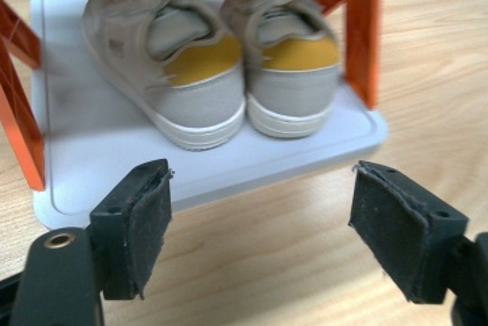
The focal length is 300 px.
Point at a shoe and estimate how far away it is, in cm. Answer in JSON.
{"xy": [279, 27], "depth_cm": 17.6}
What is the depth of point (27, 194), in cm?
17.8
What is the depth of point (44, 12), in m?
0.26
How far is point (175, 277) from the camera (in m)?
0.16
